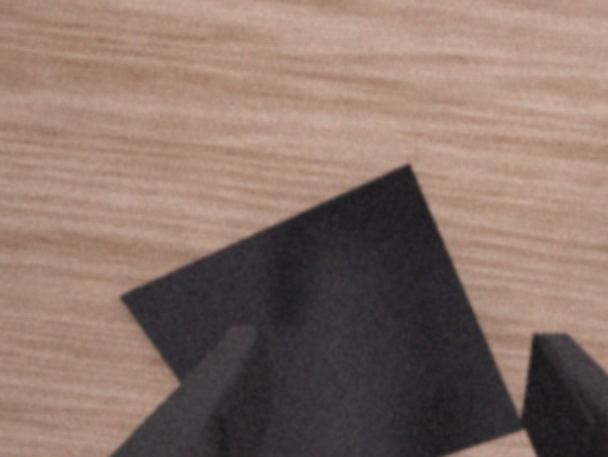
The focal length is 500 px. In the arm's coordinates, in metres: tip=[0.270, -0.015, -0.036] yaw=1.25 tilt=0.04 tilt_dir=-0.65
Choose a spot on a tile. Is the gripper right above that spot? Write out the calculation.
Tile: pixel (342, 338)
Going straight down, the gripper lands at: (395, 331)
Error right in the image ≈ -0.014 m
Error up in the image ≈ -0.003 m
Image right, in the arm's axes = (cos(yaw), sin(yaw)) = (cos(1.25), sin(1.25)) = (0.315, 0.949)
Image up, in the arm's axes = (-sin(yaw), cos(yaw)) = (-0.949, 0.315)
Move = error right × image right + error up × image up = -0.014 × (0.315, 0.949) + (-0.003) × (-0.949, 0.315) = (-0.002, -0.014) m
Target = tip + move = (0.270, -0.015) + (-0.002, -0.014) = (0.268, -0.029) m
Distance to move = √((-0.002)² + (-0.014)²) = 0.014 m
Lined up (within 0.02 m)? 0.014 < 0.02, so yes
